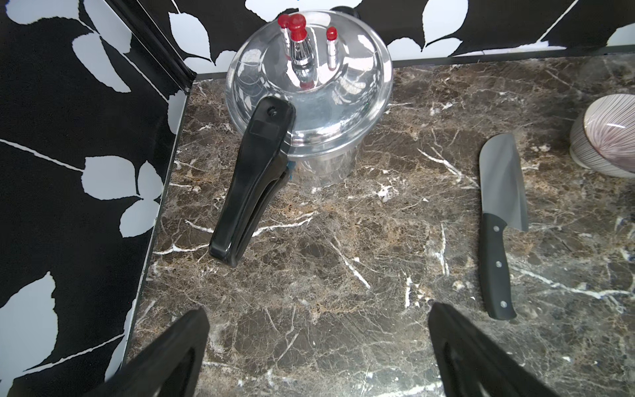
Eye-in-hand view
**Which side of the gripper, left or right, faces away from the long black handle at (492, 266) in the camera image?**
left

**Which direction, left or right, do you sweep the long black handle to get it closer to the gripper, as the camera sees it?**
left

